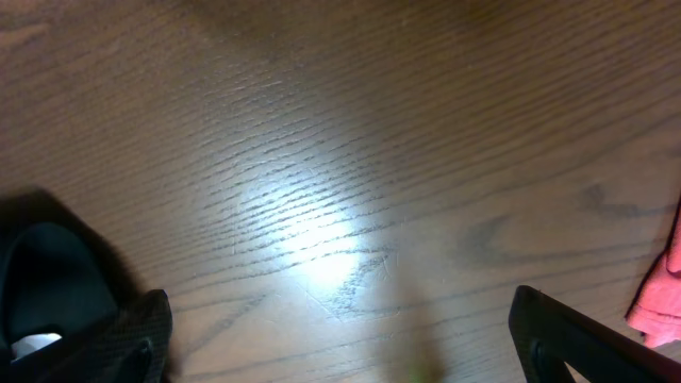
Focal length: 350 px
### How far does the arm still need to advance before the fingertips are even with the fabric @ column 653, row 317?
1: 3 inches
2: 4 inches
2

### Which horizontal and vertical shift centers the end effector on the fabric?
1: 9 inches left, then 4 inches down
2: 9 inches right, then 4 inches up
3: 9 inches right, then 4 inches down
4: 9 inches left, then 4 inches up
3

